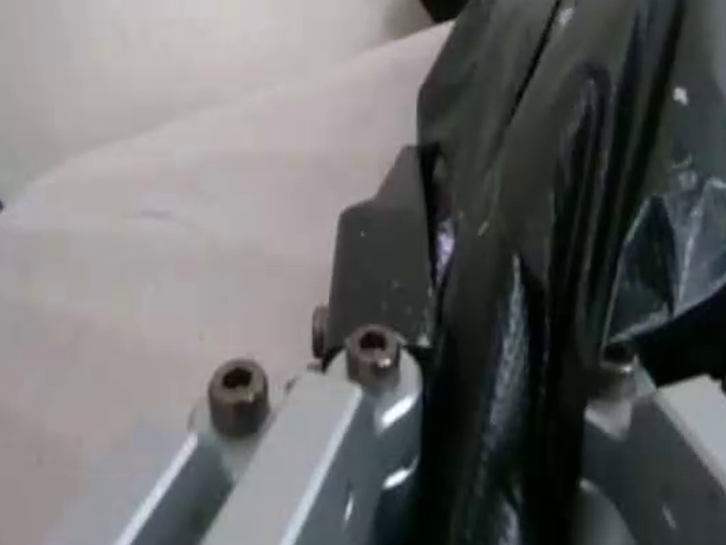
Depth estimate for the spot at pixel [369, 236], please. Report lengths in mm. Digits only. 122
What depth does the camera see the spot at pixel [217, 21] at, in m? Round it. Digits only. 0.47
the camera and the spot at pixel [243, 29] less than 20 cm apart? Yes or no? No
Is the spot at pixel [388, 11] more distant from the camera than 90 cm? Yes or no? No
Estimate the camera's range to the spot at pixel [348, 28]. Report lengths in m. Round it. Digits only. 0.48
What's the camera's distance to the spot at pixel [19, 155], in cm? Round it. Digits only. 50
